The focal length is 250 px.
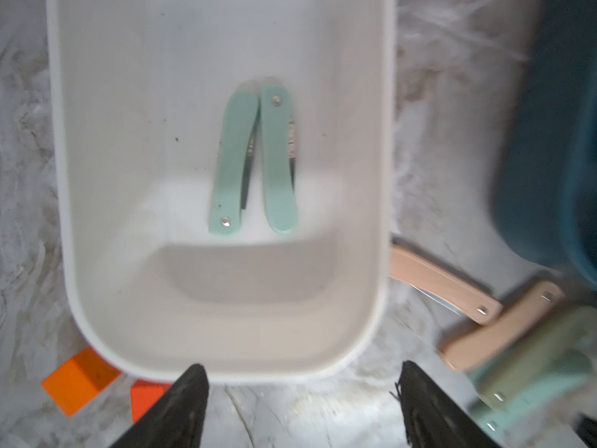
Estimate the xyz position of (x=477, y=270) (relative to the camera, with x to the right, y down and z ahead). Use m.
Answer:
(0.136, 0.033, 0.187)

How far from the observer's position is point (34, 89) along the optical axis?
7.45 inches

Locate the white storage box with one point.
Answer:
(384,194)

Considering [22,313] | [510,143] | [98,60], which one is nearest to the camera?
[98,60]

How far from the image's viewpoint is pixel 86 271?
13.0cm

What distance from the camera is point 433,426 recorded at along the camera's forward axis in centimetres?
6.8

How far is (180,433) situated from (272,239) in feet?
0.41

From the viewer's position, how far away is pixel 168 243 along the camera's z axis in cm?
18.6

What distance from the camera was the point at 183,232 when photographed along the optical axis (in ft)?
0.62

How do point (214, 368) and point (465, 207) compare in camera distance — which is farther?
point (465, 207)

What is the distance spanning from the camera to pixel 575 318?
169 mm

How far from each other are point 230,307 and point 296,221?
0.262 feet

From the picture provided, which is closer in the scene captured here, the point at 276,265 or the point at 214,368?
the point at 214,368

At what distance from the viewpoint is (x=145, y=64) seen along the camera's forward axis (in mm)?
176

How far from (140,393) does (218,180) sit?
0.16 meters

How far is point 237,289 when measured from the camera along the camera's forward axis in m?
0.19

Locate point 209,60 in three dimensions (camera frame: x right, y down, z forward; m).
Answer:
(-0.064, -0.110, 0.186)

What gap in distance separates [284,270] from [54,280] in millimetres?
176
